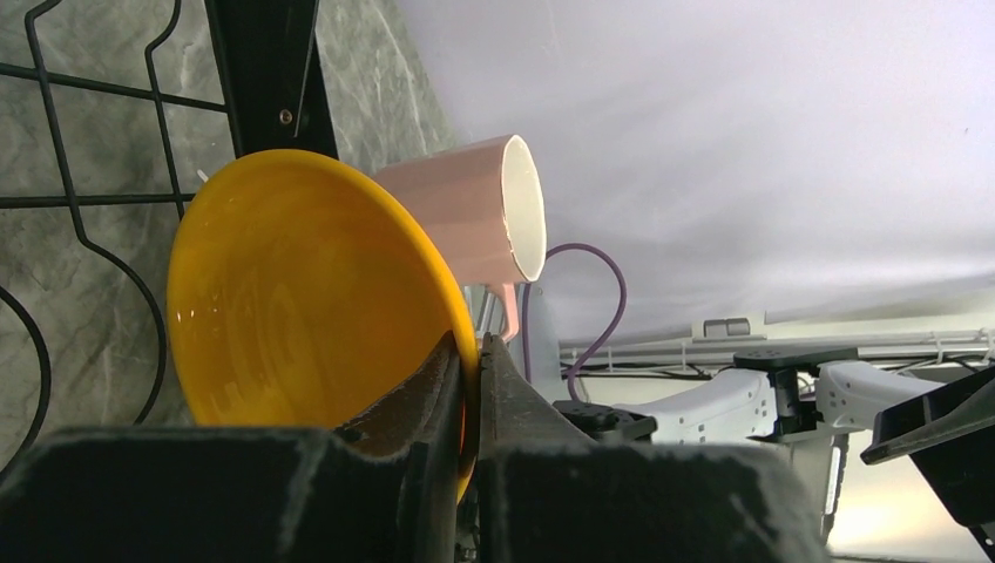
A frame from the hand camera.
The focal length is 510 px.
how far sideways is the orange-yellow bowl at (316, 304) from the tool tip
left: 0.055 meters
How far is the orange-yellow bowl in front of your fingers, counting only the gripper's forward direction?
0.021 meters
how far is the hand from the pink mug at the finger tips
0.130 meters
